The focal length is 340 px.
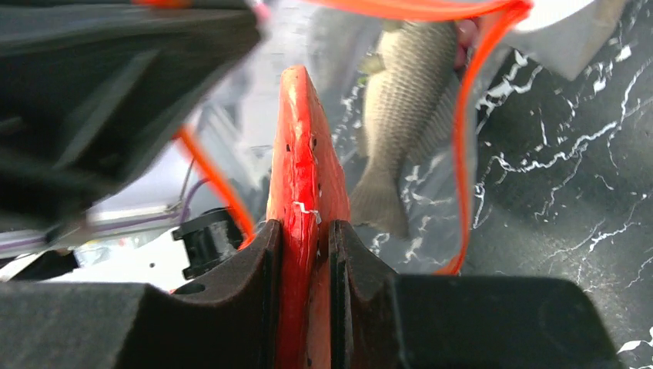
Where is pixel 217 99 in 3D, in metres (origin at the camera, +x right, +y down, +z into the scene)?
(-0.199, -0.161, 0.605)

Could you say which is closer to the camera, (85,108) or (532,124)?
(85,108)

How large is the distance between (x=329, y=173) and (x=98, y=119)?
85mm

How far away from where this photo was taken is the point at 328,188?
5.50 inches

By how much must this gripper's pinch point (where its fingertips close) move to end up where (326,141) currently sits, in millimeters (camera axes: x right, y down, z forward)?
(8, -37, -6)

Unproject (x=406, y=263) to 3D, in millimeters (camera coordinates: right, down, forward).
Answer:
(83, 79, 350)

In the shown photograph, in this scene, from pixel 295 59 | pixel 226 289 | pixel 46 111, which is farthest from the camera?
pixel 295 59

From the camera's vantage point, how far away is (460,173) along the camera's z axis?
303 mm

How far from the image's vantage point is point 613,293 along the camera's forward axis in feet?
0.766

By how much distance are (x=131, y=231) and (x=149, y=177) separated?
117 millimetres

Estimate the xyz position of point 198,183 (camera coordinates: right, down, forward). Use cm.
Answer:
(-26.1, -0.9, 67.5)

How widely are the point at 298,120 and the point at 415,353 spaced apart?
104 mm

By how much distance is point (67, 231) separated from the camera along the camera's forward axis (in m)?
0.116

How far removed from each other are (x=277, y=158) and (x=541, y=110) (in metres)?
0.226

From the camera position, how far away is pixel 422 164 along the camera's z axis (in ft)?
1.078

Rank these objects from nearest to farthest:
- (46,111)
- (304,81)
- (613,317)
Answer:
(46,111) → (304,81) → (613,317)

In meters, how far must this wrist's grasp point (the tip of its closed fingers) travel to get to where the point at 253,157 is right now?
0.406

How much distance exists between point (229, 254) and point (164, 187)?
0.417 m

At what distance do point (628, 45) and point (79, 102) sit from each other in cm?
30.7

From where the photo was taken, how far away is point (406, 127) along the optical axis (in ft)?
1.007

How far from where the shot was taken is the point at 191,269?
361 mm

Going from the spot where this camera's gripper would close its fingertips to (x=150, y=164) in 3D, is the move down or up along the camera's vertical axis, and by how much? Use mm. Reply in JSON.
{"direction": "up", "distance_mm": 26}

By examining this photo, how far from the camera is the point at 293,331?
10.5 centimetres

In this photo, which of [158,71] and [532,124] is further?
[532,124]

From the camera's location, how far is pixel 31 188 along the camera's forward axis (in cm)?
10.9

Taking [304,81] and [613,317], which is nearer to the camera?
[304,81]

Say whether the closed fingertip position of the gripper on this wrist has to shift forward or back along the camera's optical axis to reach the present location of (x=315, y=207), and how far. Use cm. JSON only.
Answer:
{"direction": "back", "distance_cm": 2.7}
